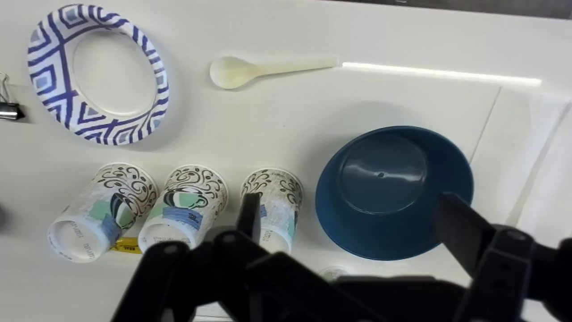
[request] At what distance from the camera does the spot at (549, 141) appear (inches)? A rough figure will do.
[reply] 16 inches.
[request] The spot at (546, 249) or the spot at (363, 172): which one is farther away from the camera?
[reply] The spot at (363, 172).
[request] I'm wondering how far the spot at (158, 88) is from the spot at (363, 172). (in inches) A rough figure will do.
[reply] 11 inches.
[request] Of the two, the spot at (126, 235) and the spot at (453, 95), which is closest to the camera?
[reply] The spot at (453, 95).
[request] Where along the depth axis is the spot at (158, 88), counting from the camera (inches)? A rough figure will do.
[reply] 14 inches.
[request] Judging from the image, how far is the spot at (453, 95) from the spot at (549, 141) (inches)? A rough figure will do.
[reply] 5 inches.
